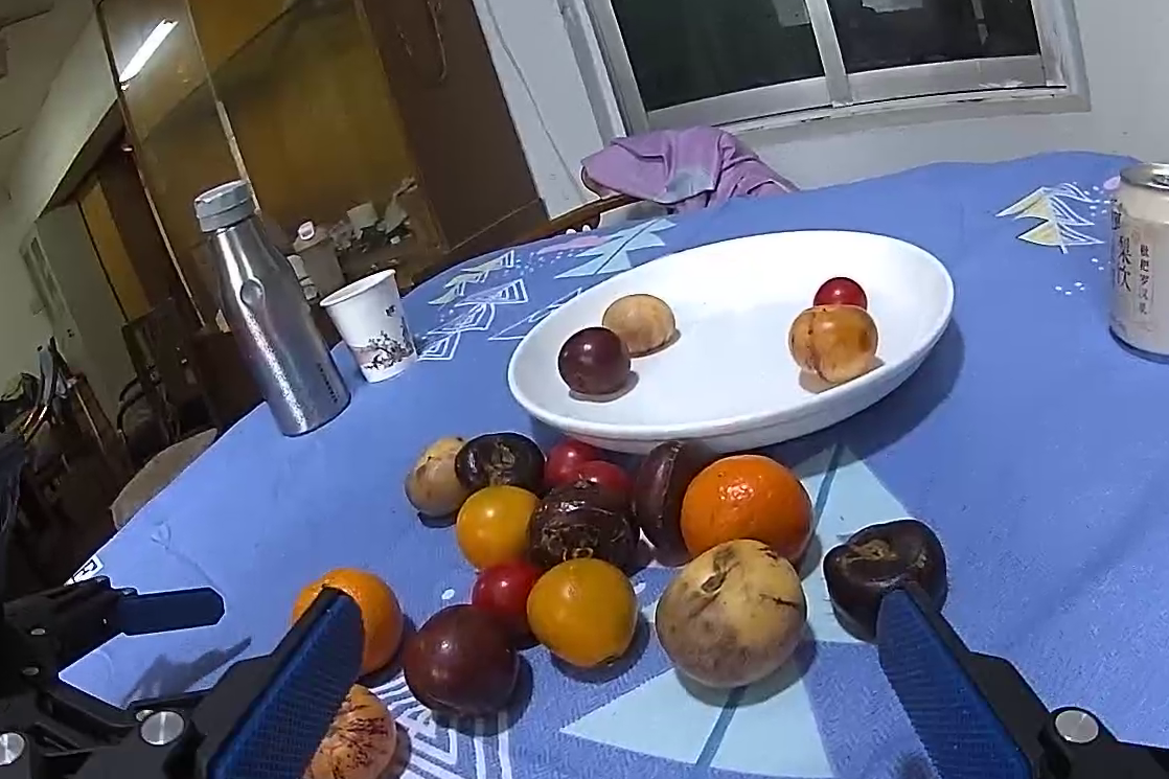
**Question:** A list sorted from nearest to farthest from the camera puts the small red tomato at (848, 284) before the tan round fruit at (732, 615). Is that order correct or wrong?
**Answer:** wrong

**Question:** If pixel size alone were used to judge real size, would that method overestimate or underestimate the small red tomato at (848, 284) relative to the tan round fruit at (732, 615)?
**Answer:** underestimate

